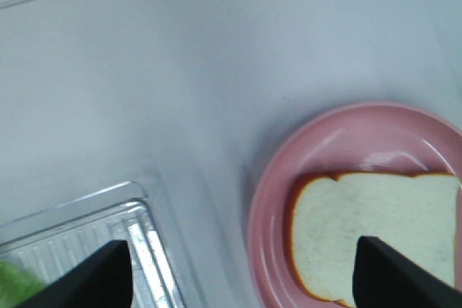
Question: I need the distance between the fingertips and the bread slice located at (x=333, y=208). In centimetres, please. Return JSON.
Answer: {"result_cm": 17.4}

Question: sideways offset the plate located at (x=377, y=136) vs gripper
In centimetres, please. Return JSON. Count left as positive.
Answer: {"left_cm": -11.1}

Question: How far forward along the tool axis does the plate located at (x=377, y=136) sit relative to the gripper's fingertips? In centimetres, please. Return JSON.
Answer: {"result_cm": 18.7}

